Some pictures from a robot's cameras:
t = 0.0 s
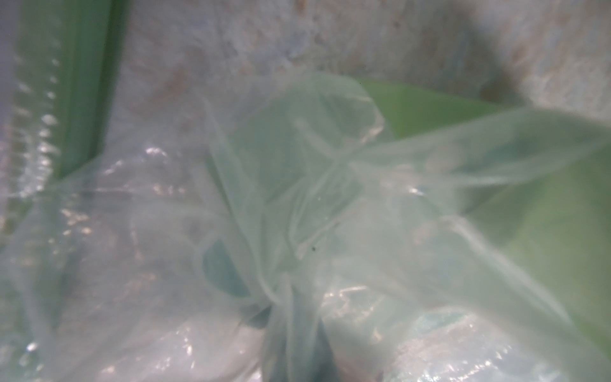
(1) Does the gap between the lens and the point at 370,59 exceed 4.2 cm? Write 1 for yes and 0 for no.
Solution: 1
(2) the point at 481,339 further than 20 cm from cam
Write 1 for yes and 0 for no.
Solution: 0
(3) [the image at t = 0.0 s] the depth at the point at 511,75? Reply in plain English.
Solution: Approximately 6.8 cm.
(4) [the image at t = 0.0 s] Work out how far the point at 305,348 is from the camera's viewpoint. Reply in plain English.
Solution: Depth: 7.0 cm.
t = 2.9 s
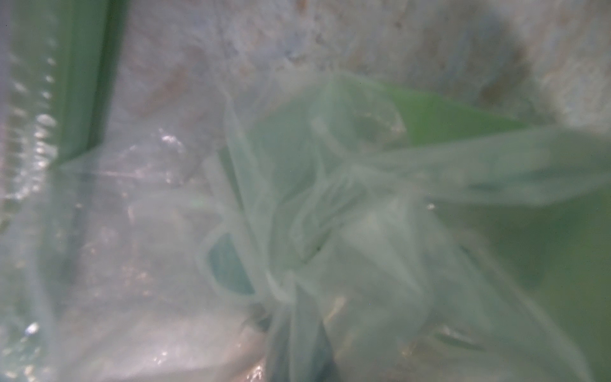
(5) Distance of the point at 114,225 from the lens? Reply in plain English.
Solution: I'd say 7.5 cm.
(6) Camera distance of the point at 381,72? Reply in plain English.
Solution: The point at 381,72 sits about 6.6 cm away.
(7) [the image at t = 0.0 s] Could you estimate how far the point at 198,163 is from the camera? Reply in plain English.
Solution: It's 6.8 cm away.
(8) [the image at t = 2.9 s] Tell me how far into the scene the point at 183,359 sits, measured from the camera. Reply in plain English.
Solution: The camera is 9.6 cm from the point at 183,359.
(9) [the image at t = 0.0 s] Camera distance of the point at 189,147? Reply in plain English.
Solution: It's about 6.7 cm away.
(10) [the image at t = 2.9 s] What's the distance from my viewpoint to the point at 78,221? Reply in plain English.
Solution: It's roughly 7.1 cm from the lens.
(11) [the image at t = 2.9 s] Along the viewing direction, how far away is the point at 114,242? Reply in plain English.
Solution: 7.7 cm from the camera.
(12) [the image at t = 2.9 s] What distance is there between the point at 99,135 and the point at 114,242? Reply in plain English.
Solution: 3.5 cm or so.
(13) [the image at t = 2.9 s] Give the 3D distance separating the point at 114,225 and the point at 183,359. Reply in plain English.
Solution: Approximately 6.4 cm.
